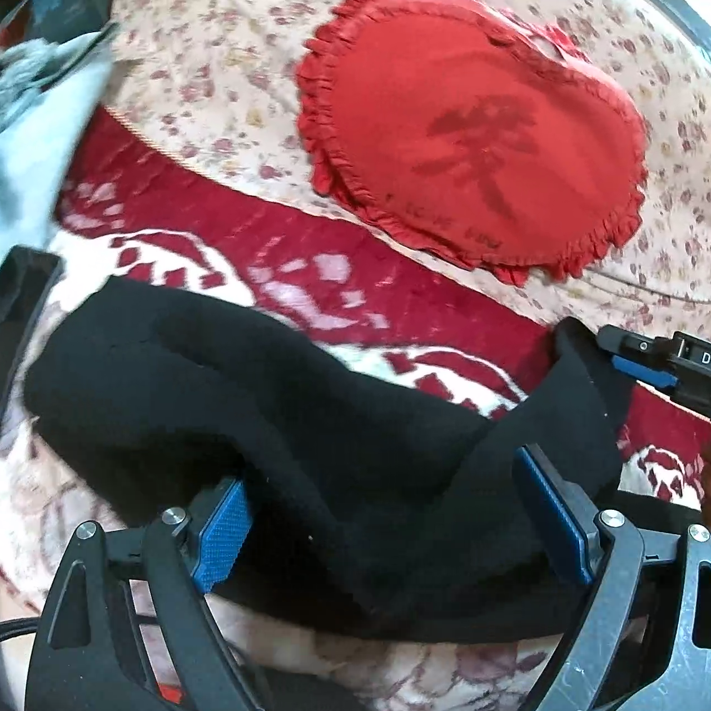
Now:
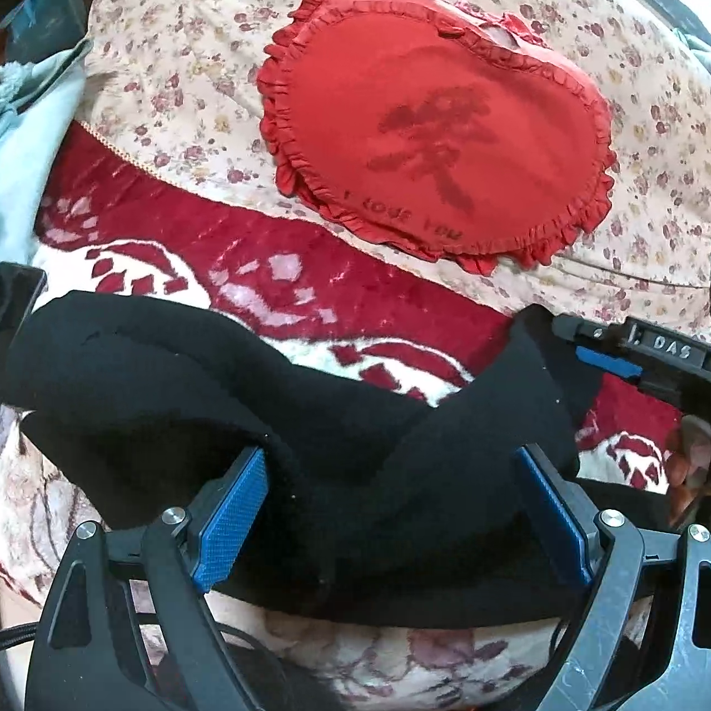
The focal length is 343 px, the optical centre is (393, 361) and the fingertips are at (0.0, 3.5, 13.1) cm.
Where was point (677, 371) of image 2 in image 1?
out of view
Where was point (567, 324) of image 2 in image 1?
[612, 337]
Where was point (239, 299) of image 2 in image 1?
[286, 298]
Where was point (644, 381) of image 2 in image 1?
[680, 392]
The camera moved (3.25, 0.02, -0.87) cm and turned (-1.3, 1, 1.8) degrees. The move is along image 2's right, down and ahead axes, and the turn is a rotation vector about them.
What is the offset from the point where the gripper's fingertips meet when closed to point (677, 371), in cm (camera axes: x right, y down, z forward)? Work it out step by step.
Same point in image 1: out of view, so can't triangulate
Depth by eye ~ 13.2 cm
Right of the camera ~ 14.7 cm
Down from the camera ~ 0.5 cm
From the fingertips = (right, down, depth) - fingertips = (14.7, 0.5, 13.2) - (0.0, 3.5, 13.1) = (14.7, -3.0, 0.1) cm
Between the fingers? no
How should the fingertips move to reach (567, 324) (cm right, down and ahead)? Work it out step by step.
Same point in image 1: (612, 337)
Lens distortion: too large to triangulate
Depth by eye ~ 20.8 cm
Right of the camera ~ 11.7 cm
Down from the camera ~ -2.5 cm
From the fingertips = (right, down, depth) - fingertips = (11.7, -2.5, 20.8) - (0.0, 3.5, 13.1) = (11.7, -6.0, 7.7) cm
Between the fingers? no
